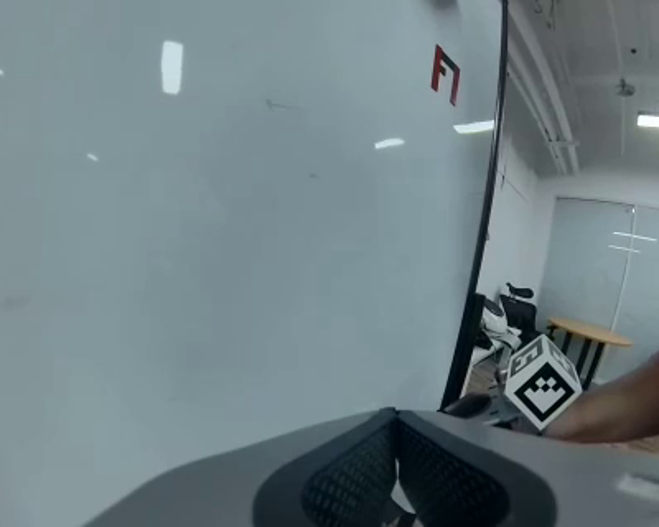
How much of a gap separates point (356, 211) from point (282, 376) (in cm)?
13.6

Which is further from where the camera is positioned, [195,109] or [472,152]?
[472,152]

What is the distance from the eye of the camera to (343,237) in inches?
7.38

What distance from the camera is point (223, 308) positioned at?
14.8 cm

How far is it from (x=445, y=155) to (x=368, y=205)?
0.123 metres

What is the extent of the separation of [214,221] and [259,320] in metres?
0.066

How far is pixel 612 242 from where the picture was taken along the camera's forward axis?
1.840 metres

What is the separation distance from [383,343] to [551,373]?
0.612 ft

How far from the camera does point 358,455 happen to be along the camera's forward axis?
69mm

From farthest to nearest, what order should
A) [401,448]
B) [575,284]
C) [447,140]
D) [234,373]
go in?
[575,284]
[447,140]
[234,373]
[401,448]

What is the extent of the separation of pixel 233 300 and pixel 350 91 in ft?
0.542

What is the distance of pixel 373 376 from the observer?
231 millimetres

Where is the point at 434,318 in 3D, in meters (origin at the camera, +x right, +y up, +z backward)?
(0.125, -0.066, -0.276)

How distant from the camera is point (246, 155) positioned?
0.465ft

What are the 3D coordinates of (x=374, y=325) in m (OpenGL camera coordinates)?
(0.040, -0.057, -0.220)

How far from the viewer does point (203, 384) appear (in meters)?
0.145

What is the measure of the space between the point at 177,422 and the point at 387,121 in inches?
10.55

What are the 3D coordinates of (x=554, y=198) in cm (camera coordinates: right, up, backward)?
(300.7, 100.0, -251.7)

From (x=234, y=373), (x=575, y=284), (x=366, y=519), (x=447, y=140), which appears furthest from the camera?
(x=575, y=284)

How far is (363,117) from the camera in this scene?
17.8cm

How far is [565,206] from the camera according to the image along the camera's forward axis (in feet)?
7.829

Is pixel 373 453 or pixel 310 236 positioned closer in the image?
pixel 373 453

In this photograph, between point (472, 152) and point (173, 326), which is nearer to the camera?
point (173, 326)
